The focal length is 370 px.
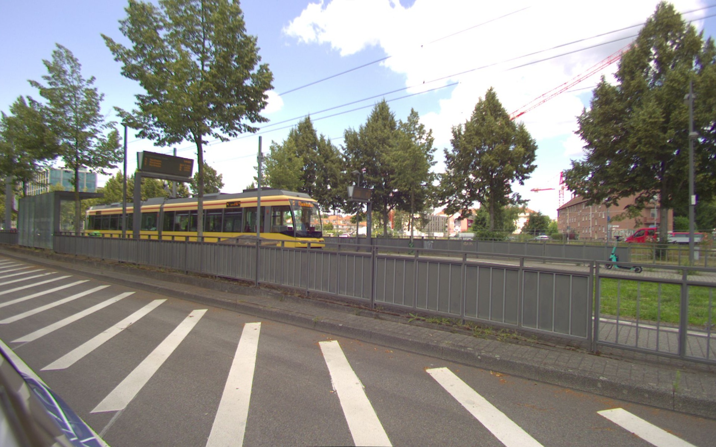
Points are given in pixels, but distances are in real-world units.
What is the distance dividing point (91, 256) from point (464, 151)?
22794 mm

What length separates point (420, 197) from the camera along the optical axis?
3441 cm

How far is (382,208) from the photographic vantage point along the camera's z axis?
3820 centimetres

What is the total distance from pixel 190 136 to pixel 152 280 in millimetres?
3828

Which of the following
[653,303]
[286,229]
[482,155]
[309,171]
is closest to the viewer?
[653,303]

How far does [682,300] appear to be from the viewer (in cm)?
772

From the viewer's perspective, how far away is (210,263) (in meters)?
8.47

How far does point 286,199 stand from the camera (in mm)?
17089

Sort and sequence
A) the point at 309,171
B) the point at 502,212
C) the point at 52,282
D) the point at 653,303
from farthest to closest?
the point at 309,171 > the point at 502,212 > the point at 52,282 > the point at 653,303

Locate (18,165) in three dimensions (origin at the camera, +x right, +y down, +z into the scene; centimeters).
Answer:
(-1872, -309, 2085)

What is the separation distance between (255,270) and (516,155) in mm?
22574

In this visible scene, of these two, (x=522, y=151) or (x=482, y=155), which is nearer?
(x=522, y=151)

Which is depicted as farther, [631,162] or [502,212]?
[502,212]

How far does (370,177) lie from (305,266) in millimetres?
26006

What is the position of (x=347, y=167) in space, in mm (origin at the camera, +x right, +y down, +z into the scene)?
(-435, -4809, 33845)

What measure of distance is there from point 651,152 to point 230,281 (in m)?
22.7

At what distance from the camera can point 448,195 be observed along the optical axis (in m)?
29.4

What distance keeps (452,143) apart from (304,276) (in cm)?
2435

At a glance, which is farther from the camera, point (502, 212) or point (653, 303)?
point (502, 212)

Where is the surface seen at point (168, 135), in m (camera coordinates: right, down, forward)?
(-5.22, -2.39, 10.57)

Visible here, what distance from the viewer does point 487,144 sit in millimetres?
26363

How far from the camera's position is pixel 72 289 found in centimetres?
924

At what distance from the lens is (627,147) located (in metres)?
21.9
